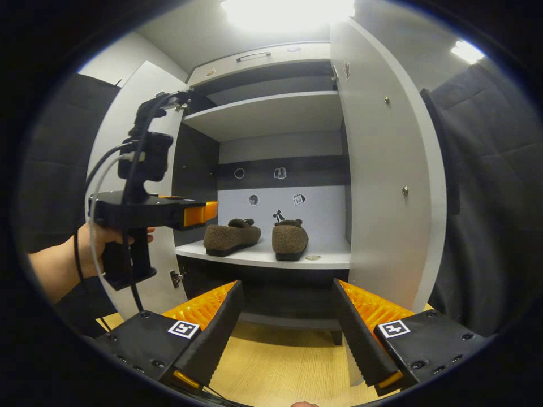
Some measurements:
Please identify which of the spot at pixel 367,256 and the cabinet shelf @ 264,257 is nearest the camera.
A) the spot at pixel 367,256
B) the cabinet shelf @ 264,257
A
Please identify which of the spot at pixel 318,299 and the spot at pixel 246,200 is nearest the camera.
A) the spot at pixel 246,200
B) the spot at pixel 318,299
B
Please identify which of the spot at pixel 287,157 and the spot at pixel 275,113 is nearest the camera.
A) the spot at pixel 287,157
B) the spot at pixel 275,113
B
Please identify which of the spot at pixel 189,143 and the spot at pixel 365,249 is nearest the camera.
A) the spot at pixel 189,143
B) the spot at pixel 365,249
B
